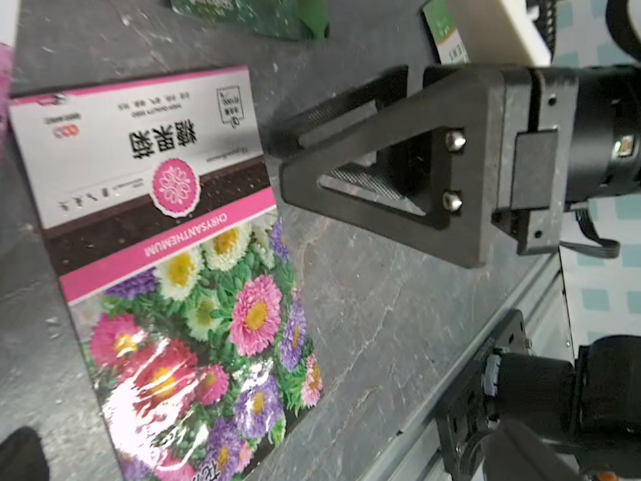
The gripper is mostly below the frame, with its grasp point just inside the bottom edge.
the chrysanthemum packet located at 173,261 from gripper fingertips: 104 mm
